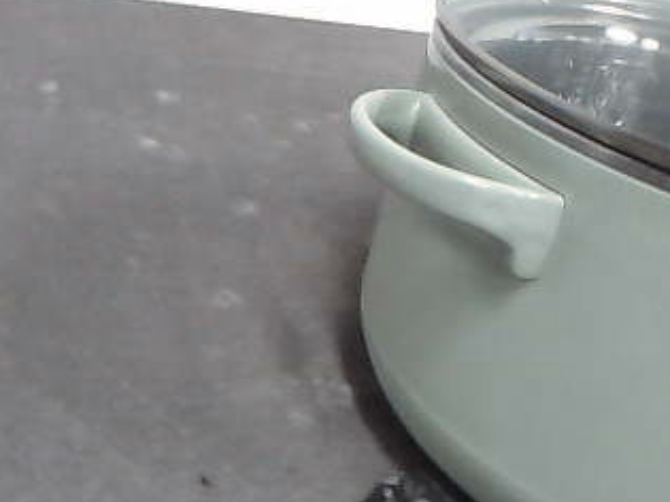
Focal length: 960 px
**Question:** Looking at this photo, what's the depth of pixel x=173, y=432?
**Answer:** ~32.0 cm

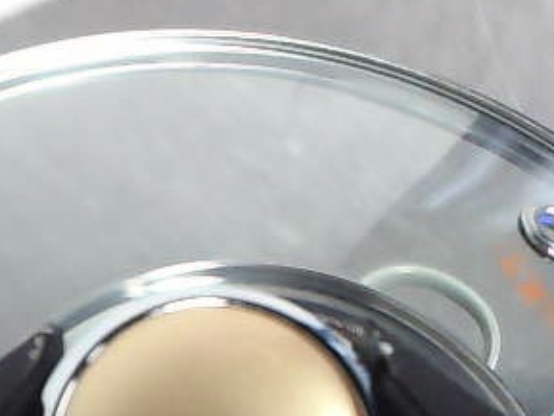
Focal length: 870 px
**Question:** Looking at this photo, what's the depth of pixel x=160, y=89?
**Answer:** ~58.1 cm

